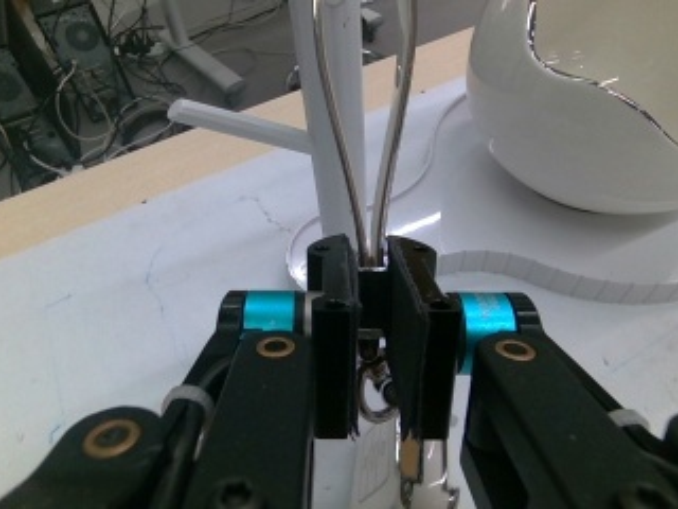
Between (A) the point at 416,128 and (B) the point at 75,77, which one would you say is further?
(B) the point at 75,77

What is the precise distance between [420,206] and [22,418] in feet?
0.676

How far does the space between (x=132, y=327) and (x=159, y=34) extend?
188.9 cm

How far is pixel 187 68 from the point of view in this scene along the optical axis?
1.660 meters

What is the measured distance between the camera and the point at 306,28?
0.389ft

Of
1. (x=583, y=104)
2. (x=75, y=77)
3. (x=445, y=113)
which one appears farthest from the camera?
(x=75, y=77)

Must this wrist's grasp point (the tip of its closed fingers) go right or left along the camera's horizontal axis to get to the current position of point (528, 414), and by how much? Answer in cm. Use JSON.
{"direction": "right", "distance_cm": 1.9}

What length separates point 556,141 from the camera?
0.182m

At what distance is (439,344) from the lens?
8.1 cm

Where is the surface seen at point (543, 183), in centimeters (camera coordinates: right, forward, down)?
(9.0, 20.6, -3.1)

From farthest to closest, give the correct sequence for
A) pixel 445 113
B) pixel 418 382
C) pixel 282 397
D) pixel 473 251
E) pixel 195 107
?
1. pixel 445 113
2. pixel 473 251
3. pixel 195 107
4. pixel 418 382
5. pixel 282 397

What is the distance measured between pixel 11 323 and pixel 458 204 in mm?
231

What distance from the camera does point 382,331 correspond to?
106mm

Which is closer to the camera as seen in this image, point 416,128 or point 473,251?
point 473,251

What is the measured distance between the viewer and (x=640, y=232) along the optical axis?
0.222 meters

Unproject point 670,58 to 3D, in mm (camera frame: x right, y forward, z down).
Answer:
(160, 226, -95)

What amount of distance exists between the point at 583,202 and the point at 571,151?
0.034 m

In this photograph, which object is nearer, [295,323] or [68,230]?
[295,323]

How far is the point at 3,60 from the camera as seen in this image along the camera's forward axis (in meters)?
1.076

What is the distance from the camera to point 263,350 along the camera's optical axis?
70 mm

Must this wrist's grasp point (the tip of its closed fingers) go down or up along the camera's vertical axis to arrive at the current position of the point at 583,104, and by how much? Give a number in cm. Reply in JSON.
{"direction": "up", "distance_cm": 6.0}

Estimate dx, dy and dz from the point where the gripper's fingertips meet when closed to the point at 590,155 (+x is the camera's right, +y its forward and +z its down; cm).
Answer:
(9.0, 6.4, -4.5)

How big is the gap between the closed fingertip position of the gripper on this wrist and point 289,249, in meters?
0.115

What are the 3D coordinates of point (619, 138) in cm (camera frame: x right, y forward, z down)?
(10.0, 16.7, -4.1)

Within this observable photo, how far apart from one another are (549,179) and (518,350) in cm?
14.8

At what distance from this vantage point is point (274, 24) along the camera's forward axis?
1896mm

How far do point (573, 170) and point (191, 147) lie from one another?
9.62 inches
